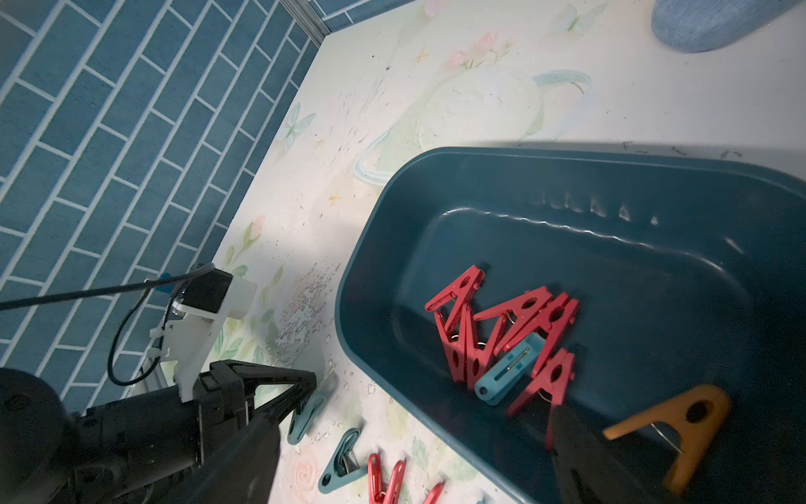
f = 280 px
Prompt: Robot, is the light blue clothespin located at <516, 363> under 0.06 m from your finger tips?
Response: No.

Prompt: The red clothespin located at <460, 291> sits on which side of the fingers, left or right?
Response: right

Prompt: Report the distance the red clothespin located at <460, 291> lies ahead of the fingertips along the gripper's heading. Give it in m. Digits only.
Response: 0.136

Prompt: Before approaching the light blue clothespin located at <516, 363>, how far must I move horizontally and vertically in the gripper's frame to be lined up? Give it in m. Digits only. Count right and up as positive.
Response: [0.072, -0.053]

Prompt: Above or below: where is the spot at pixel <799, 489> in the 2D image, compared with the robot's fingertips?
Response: Below.

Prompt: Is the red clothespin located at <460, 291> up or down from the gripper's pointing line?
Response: down

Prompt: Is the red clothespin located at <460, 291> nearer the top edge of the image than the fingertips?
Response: Yes.

